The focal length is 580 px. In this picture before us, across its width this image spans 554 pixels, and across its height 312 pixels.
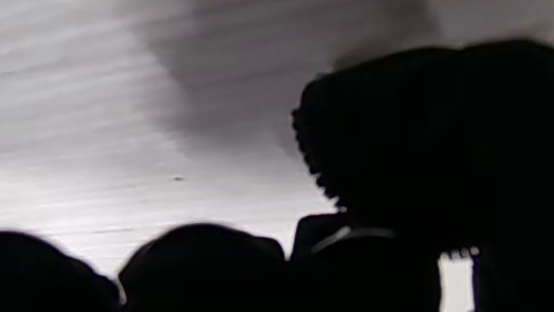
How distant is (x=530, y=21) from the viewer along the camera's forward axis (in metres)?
0.083

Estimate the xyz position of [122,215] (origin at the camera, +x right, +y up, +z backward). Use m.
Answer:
(-0.042, -0.016, -0.154)

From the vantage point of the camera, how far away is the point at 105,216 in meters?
0.154

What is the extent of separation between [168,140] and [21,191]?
0.049 m

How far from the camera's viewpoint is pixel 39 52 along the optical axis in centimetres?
8.7

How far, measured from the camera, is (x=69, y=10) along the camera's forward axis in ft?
0.257

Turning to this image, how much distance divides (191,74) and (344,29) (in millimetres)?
25

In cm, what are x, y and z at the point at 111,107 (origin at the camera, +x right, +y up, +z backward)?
(-2.9, 0.8, -10.2)

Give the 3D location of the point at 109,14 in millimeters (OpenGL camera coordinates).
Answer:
(-23, 19, -79)

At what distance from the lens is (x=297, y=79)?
3.74 inches

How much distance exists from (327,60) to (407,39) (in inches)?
0.47

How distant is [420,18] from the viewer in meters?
0.082

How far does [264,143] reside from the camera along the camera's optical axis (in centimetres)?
11.5

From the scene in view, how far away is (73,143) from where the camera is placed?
114 millimetres

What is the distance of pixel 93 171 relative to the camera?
12.7 centimetres
